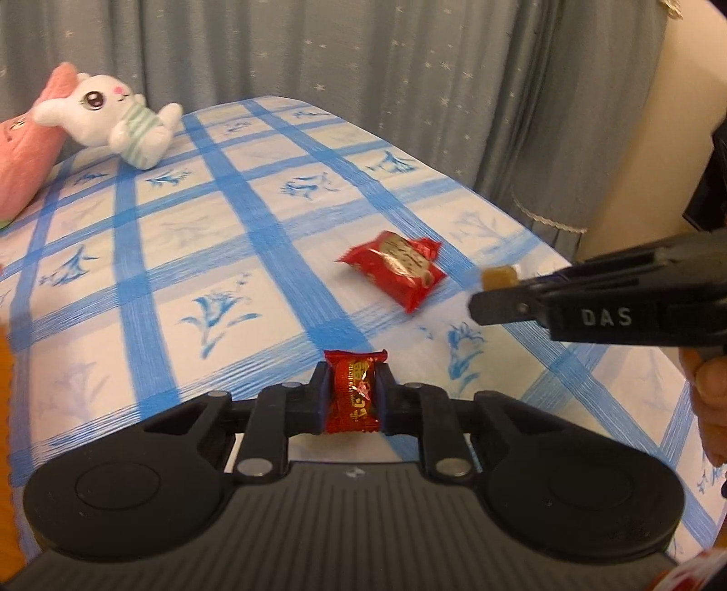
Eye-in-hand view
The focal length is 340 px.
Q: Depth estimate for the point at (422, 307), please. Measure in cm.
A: About 23.0 cm
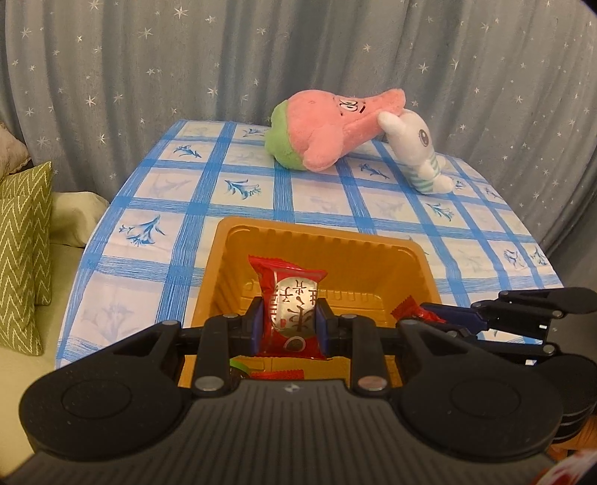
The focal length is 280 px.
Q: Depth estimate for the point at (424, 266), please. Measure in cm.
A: About 26.3 cm
